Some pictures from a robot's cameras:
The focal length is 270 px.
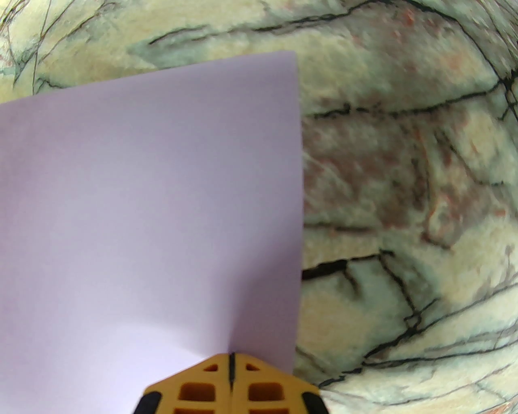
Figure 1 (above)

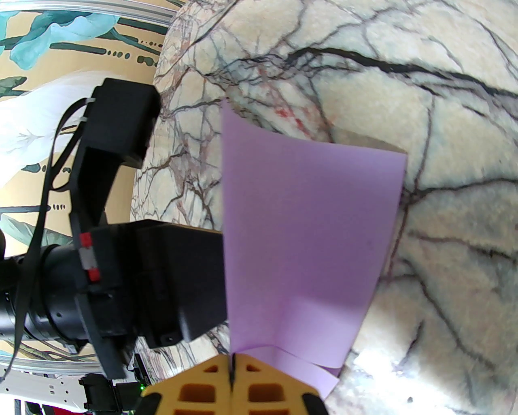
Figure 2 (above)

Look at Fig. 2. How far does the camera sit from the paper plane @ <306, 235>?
The paper plane @ <306, 235> lies at roughly 12.1 centimetres from the camera.
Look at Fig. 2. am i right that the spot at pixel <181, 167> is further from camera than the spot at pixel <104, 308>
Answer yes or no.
Yes
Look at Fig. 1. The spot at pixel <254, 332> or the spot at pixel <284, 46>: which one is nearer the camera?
Out of the spot at pixel <254, 332> and the spot at pixel <284, 46>, closest to the camera is the spot at pixel <284, 46>.
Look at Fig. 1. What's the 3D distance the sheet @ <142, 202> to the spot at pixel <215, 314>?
The real-world distance between the sheet @ <142, 202> and the spot at pixel <215, 314> is approximately 4.5 centimetres.
